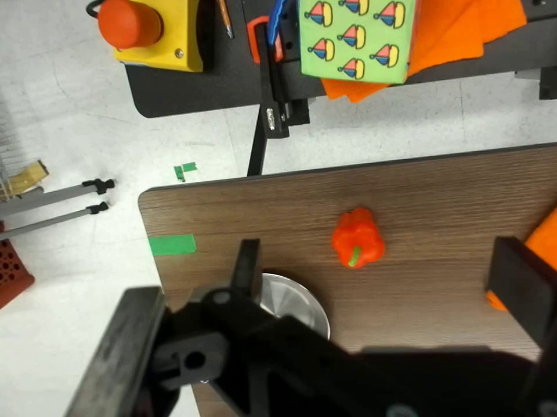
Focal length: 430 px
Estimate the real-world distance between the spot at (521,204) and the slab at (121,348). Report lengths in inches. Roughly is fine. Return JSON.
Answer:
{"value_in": 16}
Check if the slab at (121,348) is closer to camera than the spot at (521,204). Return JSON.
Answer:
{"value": true}
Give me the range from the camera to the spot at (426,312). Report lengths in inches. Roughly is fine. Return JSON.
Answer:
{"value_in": 18}
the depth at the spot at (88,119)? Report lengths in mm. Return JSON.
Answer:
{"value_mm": 1278}
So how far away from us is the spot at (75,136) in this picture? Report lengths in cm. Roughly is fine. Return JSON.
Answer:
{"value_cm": 131}
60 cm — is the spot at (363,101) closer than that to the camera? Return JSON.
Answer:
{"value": false}
